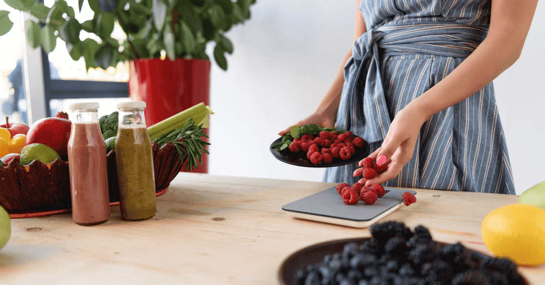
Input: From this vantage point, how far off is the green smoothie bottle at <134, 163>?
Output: About 0.678 m
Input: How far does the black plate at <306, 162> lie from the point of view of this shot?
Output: About 0.895 m
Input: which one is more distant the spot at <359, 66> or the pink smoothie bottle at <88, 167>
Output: The spot at <359, 66>
